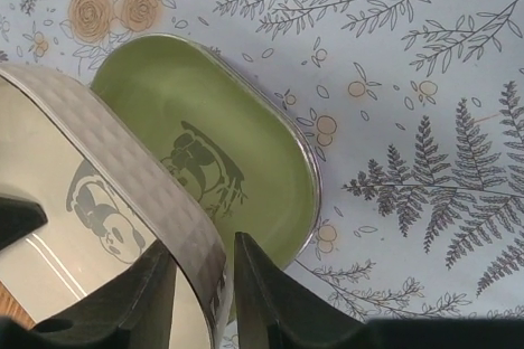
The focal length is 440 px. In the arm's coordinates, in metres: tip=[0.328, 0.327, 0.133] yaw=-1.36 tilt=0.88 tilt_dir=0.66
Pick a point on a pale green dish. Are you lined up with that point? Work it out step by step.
Pale green dish: at (232, 148)
Going straight down, the gripper lands at: (204, 242)
Offset right in the image ≈ -0.034 m (measured in the arm's xy plane; from this camera angle, the point appears right of the landing spot)
Offset up in the image ≈ 0.030 m
Image right, in the arm's axes = (cos(yaw), sin(yaw)) = (cos(-1.36), sin(-1.36)) = (0.209, -0.978)
Image up, in the arm's axes = (-sin(yaw), cos(yaw)) = (0.978, 0.209)
Move = offset right × image right + offset up × image up = -0.034 × (0.209, -0.978) + 0.030 × (0.978, 0.209) = (0.022, 0.040) m
Goal = tip + move = (0.328, 0.327) + (0.022, 0.040) = (0.350, 0.367) m
Length of the move = √(0.022² + 0.040²) = 0.046 m
Lined up (within 0.02 m)? 0.046 ≥ 0.02, so no
